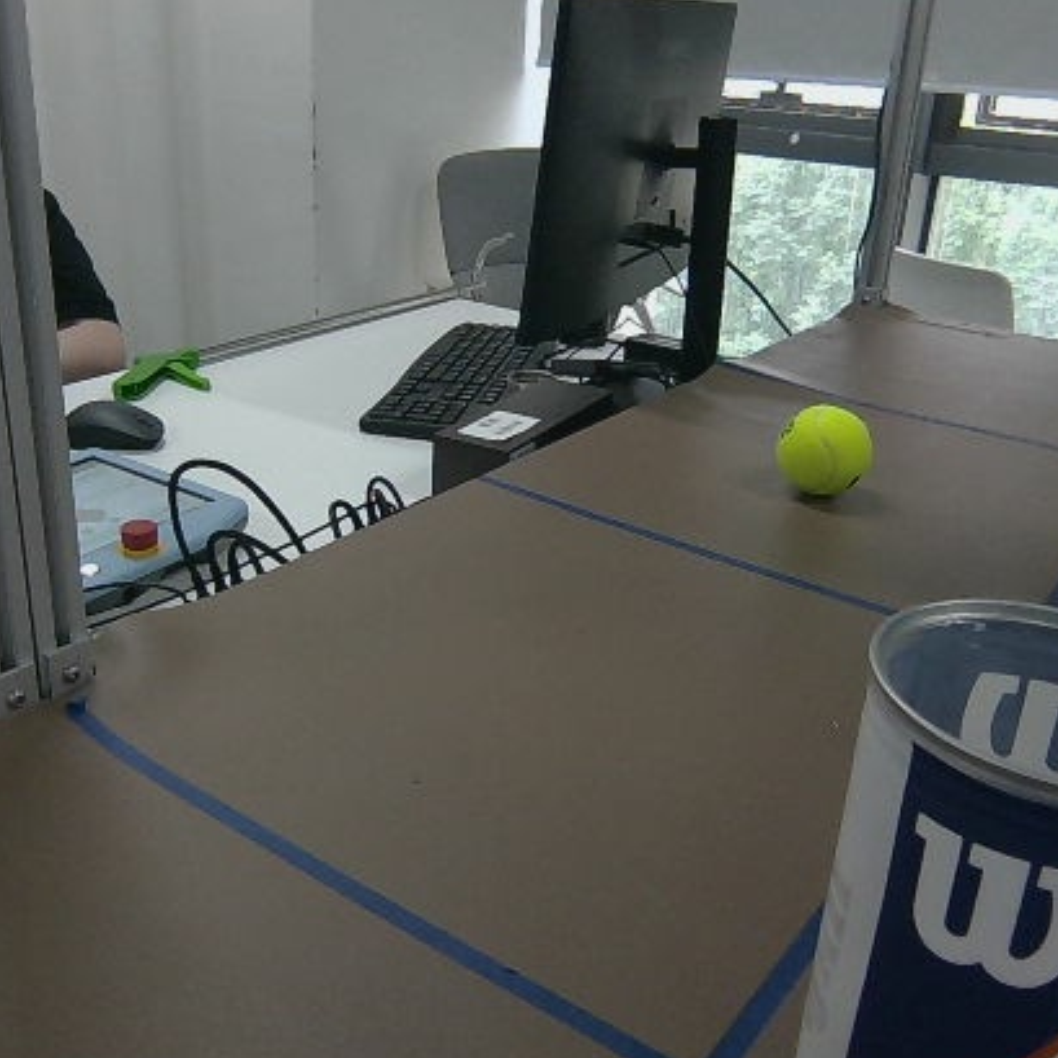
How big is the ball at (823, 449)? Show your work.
True span ~ 6.6 cm
Edge pixels: (792, 481), (856, 417)
Apparent span = sqrt((856 - 792)**2 + (481 - 417)**2) = 91 px
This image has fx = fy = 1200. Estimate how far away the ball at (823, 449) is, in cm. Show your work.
Depth = focal length * true span / apparent span = 1200 * 6.6 / 91 = 87.0 cm
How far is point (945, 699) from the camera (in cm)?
28.8
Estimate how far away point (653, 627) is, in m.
0.712
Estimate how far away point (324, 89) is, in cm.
239.0
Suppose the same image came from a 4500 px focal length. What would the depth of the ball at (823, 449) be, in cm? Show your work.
Depth = focal length * true span / apparent span = 4500 * 6.6 / 91 = 326.4 cm
